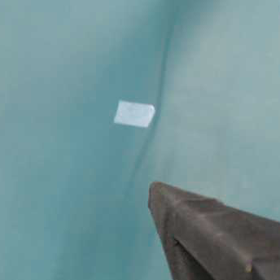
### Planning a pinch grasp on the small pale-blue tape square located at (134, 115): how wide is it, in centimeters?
1.9 cm

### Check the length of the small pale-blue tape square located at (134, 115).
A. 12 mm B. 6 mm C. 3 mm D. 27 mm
D

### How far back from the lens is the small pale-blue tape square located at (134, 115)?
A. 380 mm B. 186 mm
A

